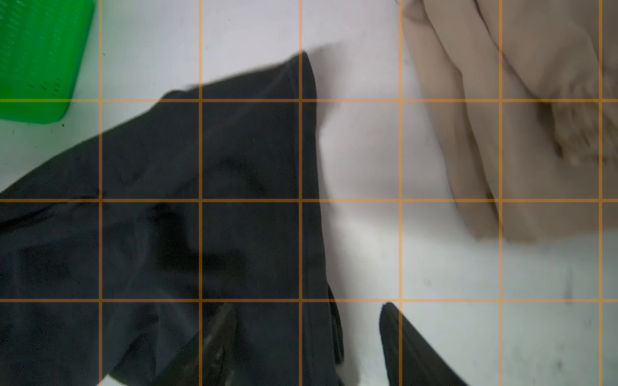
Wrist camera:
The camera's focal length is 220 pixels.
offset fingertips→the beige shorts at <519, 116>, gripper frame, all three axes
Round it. To land the fingertips on the beige shorts at <519, 116>, translate the gripper 14 cm to the right, 6 cm up and 8 cm forward.
